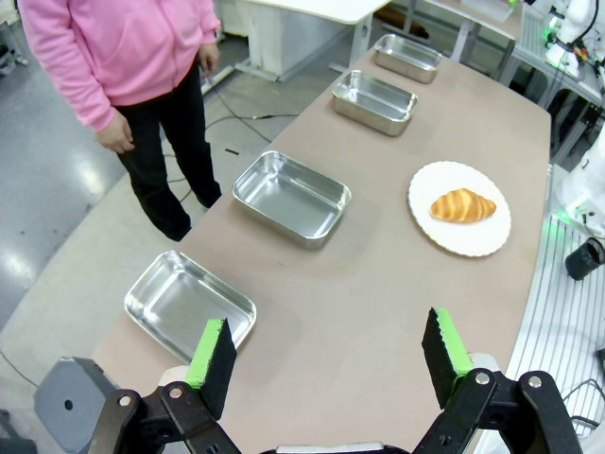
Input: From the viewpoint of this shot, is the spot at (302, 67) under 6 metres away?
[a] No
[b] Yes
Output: b
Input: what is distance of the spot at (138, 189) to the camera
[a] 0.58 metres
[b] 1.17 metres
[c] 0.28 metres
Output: b
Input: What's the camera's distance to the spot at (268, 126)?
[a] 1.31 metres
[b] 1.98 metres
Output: b
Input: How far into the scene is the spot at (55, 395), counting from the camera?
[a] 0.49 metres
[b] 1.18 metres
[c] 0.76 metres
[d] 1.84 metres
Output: c
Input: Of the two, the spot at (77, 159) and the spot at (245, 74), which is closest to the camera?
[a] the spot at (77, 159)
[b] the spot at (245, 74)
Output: a
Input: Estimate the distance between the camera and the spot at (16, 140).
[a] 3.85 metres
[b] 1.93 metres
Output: b
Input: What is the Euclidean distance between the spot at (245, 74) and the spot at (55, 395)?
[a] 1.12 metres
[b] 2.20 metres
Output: b
